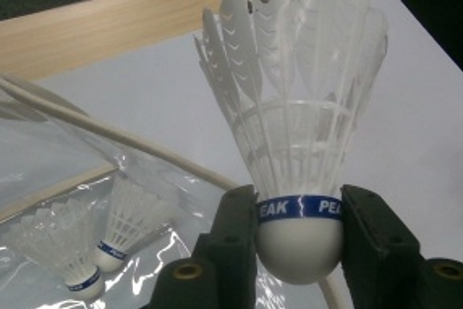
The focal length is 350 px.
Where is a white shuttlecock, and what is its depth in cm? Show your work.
Position in the image: (50, 238)
Edges: (49, 268), (88, 214)
Span in the image = √((88 - 49)² + (268 - 214)²) = 67 px
Actual span ≈ 5.3 cm
Distance from the camera = focal length · actual span / span in the image = 350 · 5.3 / 67 = 27.7 cm
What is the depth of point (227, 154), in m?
0.39
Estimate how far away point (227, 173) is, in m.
0.39
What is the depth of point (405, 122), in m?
0.50
